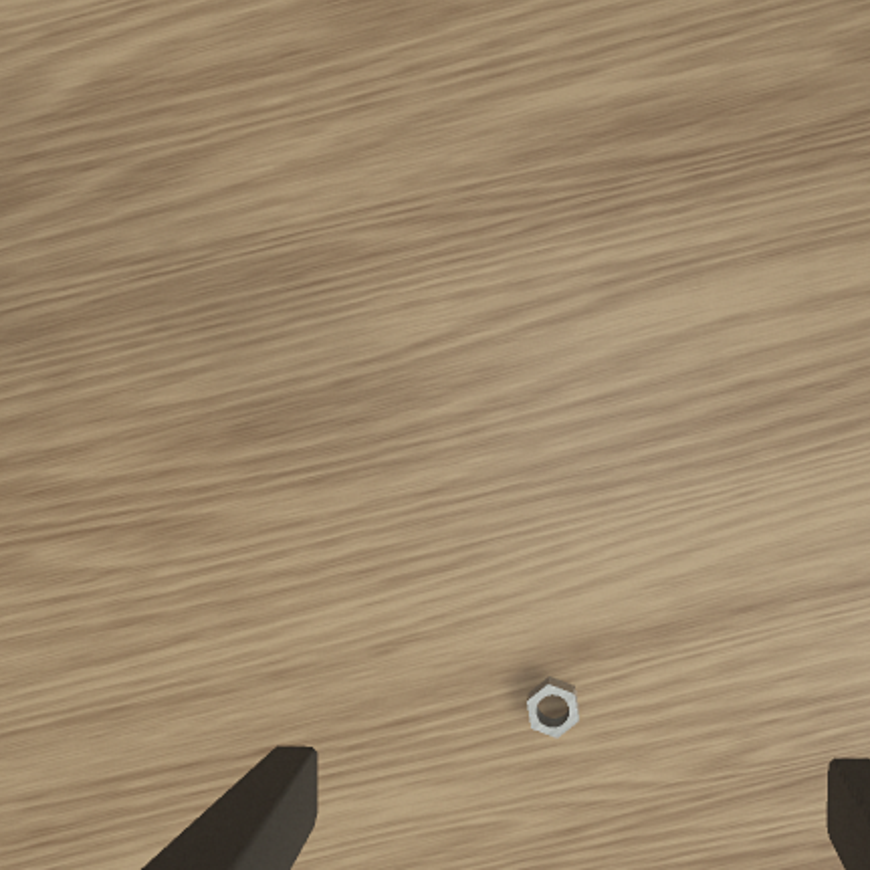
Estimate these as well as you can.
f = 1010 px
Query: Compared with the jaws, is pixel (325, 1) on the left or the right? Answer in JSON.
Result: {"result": "left"}
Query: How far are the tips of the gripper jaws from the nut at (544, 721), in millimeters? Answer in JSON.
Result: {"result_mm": 115}
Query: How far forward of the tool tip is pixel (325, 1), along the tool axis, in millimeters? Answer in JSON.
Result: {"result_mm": 115}
